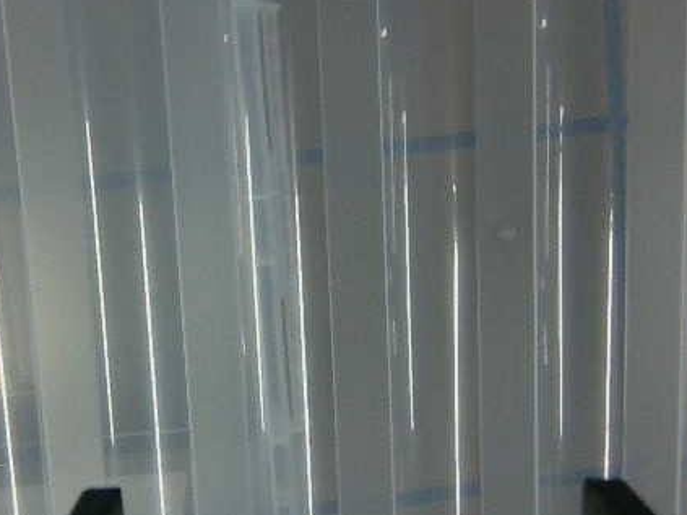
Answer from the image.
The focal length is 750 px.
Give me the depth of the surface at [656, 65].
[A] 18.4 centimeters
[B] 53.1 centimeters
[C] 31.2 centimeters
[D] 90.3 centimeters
[C]
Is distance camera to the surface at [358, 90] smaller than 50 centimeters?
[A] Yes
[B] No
[A]
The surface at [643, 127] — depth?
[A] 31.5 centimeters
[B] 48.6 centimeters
[A]
